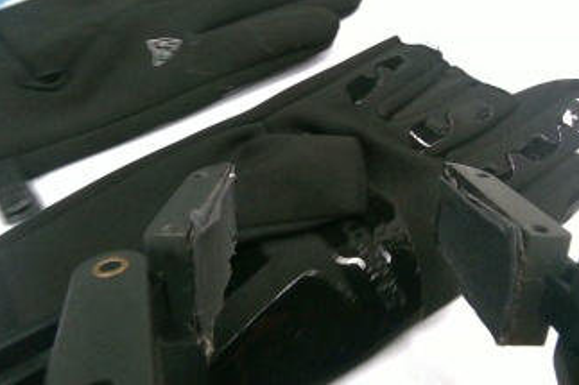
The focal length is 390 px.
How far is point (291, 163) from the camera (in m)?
0.130
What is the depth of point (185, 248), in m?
0.065
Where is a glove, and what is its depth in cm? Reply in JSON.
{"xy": [343, 273], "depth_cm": 12.1}
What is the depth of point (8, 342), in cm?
6.1
